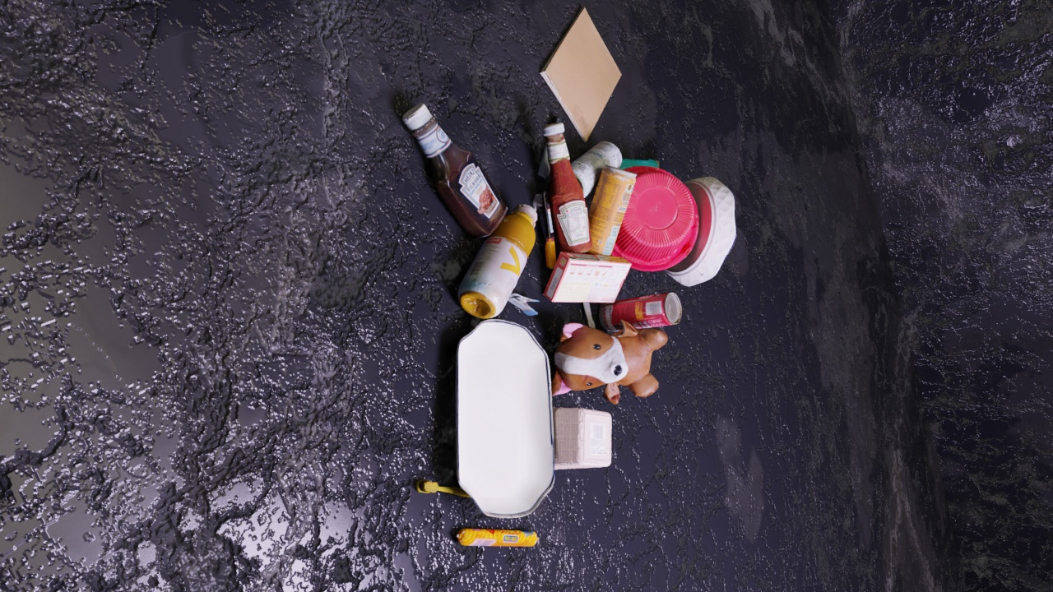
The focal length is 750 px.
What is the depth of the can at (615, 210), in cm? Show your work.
Endpoints: (620, 169), (593, 254)
True size ≈ 14.7 cm
Apparent size = √((620 − 593)² + (254 − 169)²) = 89 px
Distance = focal length × true size / apparent size = 750 × 14.7 / 89 = 123.9 cm
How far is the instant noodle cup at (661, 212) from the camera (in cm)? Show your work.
Endpoints: (655, 167), (655, 271)
True size ≈ 18.0 cm
Apparent size = 271 − 167 = 104 px
Distance = focal length × true size / apparent size = 750 × 18.0 / 104 = 129.8 cm
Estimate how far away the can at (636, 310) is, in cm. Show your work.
Endpoints: (599, 319), (682, 307)
True size ≈ 14.0 cm
Apparent size = √((682 − 599)² + (319 − 307)²) = 84 px
Distance = focal length × true size / apparent size = 750 × 14.0 / 84 = 125.0 cm
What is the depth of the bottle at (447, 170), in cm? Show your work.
Endpoints: (412, 106), (492, 233)
True size ≈ 20.4 cm
Apparent size = √((492 − 412)² + (233 − 106)²) = 150 px
Distance = focal length × true size / apparent size = 750 × 20.4 / 150 = 102.0 cm
